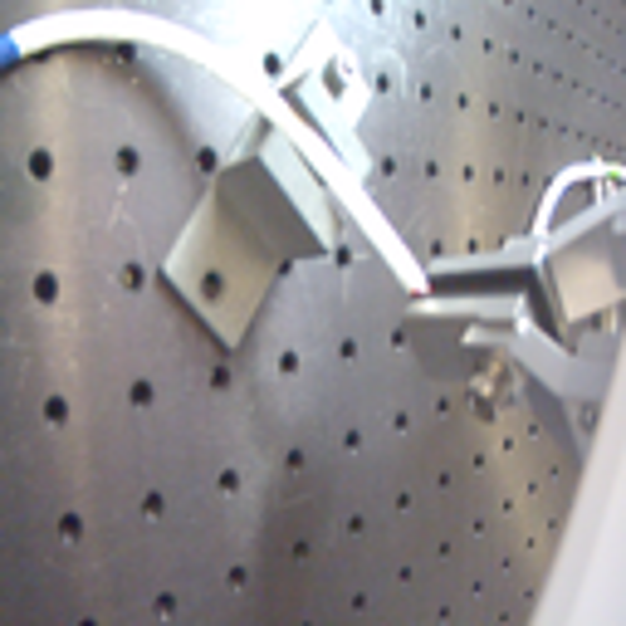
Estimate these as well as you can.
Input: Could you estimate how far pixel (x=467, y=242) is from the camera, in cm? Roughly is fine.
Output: About 22 cm from the camera.
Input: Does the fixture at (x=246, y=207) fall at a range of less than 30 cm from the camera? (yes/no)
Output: Yes.
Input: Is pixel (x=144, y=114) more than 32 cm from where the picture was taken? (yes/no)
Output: No.
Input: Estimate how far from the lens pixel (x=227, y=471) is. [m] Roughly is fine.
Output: Somewhere near 0.17 m.
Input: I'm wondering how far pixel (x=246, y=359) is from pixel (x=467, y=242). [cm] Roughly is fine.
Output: Best guess: 11 cm.
